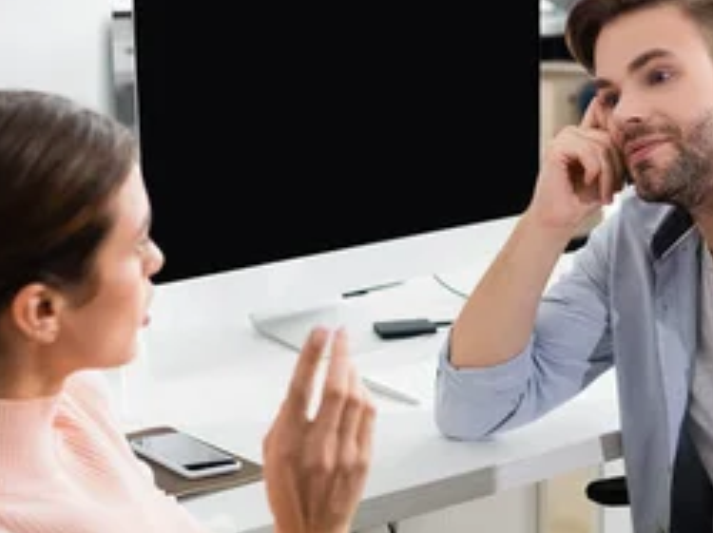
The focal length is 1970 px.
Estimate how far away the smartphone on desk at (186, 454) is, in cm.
207.4
